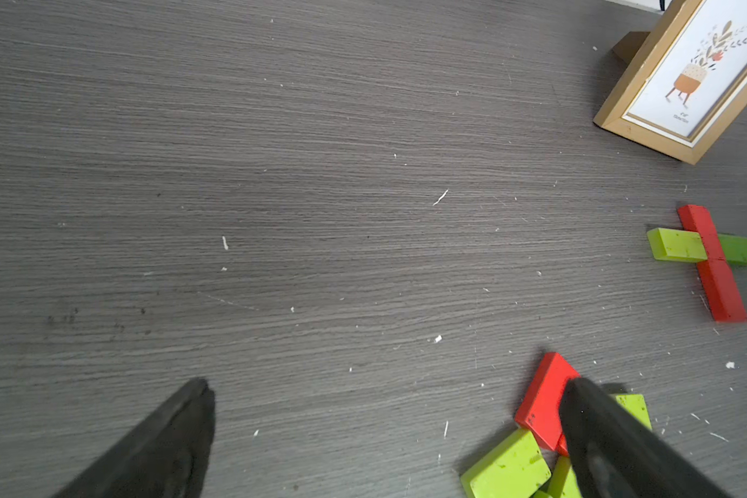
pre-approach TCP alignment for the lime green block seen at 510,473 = Right: 8.9 cm / down: 18.4 cm
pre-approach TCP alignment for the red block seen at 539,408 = Right: 11.9 cm / down: 16.9 cm
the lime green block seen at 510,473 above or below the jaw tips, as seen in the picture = Below
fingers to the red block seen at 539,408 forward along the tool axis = 11.3 cm
